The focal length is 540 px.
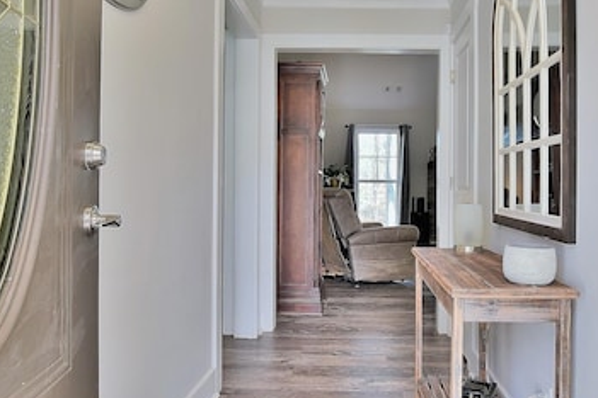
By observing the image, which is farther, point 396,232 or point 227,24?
point 396,232

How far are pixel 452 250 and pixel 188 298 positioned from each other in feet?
4.01

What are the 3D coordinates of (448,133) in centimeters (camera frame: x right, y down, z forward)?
(104, -45, 365)

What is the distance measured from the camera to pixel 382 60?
7.46m

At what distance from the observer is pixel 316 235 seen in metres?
4.34

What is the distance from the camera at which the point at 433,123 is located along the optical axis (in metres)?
8.26

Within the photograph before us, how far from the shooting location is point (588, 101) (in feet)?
4.82

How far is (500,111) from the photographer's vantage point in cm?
231

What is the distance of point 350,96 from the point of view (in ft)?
26.7

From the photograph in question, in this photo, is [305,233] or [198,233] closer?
[198,233]

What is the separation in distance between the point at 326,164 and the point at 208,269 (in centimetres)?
600

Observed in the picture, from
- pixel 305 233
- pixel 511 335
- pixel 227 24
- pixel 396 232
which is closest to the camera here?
pixel 511 335

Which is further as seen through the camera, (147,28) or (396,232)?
(396,232)

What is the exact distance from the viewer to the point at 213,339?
8.91 feet

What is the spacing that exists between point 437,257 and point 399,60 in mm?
5652

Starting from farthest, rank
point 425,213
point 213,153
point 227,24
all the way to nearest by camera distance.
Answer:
point 425,213 > point 227,24 > point 213,153

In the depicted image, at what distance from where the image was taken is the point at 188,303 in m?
2.33

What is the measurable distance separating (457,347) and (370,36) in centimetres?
270

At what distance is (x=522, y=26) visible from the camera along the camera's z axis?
1.99m

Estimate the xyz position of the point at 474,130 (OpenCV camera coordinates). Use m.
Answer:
(0.97, -0.38, 2.89)

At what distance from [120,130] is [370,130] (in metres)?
6.88

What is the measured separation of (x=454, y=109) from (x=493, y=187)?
4.31 feet

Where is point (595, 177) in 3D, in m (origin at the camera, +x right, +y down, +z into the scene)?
(0.82, -0.06, 1.42)
